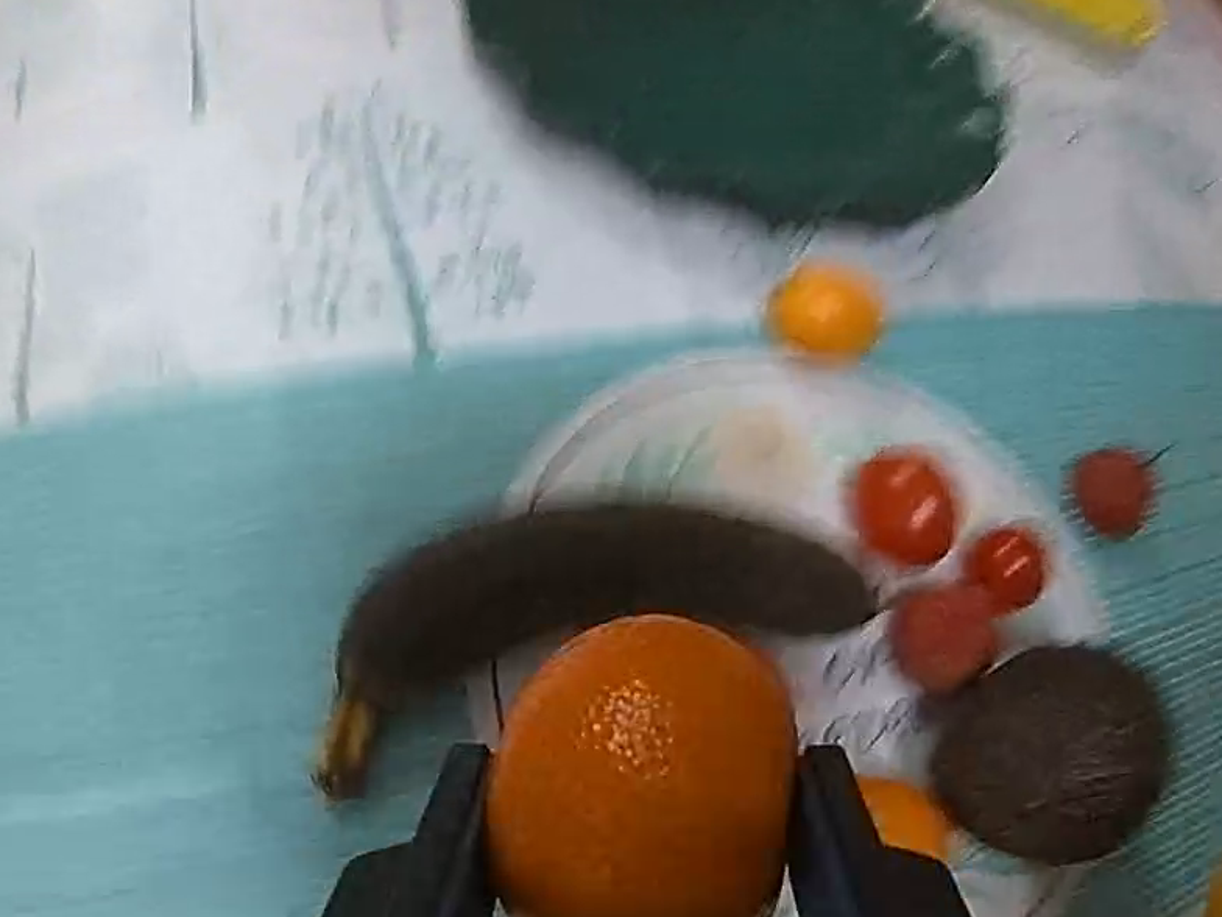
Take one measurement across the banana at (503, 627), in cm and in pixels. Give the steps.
Physical size ≈ 12.1 cm
Opposite edges: (337, 683), (794, 532)
Size in the image = √((794 - 337)² + (683 - 532)²) = 481 px
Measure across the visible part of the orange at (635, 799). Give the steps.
Physical size ≈ 3.4 cm
Opposite edges: (489, 783), (786, 817)
Size in the image = √((786 - 489)² + (817 - 783)²) = 299 px
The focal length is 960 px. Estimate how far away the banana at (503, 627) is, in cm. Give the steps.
Depth = focal length × physical size / size in the image = 960 × 12.1 / 481 = 24.1 cm
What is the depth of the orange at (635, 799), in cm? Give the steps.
Depth = focal length × physical size / size in the image = 960 × 3.4 / 299 = 10.9 cm
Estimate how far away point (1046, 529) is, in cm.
30.5
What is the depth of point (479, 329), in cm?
28.9
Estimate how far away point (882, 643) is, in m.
0.271
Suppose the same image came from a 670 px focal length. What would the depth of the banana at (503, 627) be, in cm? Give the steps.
Depth = focal length × physical size / size in the image = 670 × 12.1 / 481 = 16.9 cm
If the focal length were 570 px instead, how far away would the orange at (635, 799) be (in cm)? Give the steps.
Depth = focal length × physical size / size in the image = 570 × 3.4 / 299 = 6.5 cm
